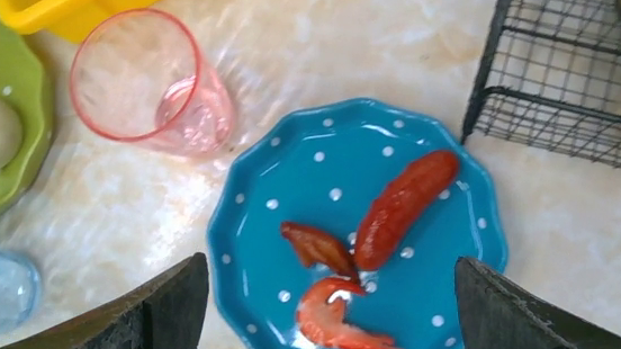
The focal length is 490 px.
(1) To slip past the pink cup without contact, should the gripper travel along the left or right part of the frame?
[A] right [B] left
Solution: [A] right
(2) To get the pink cup closer to the gripper, should someone slide it right or left in the camera image?
[A] right [B] left
Solution: [A] right
